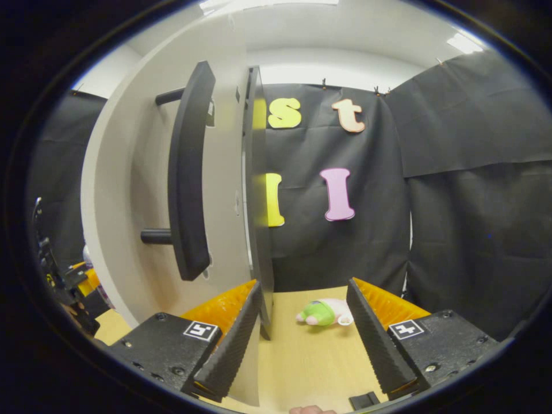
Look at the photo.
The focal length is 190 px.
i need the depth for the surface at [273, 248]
Around 95.2 cm.
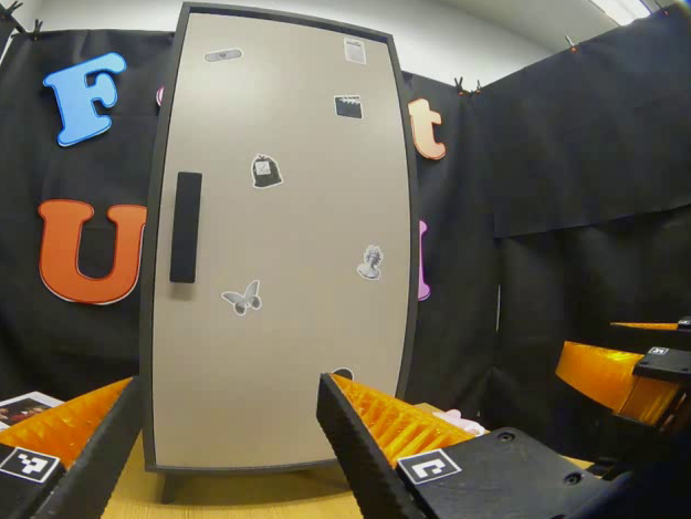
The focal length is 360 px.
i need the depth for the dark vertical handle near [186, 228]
Around 38.3 cm.
